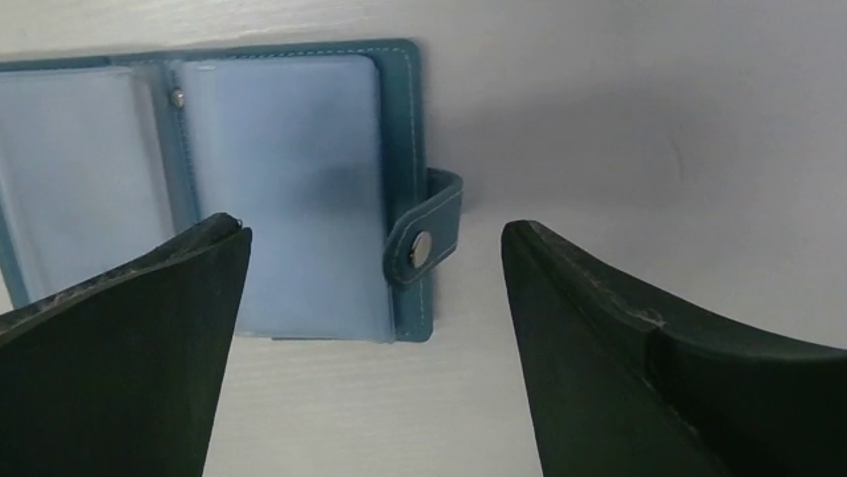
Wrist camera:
lateral correction for the wallet near (124, 144) ... left
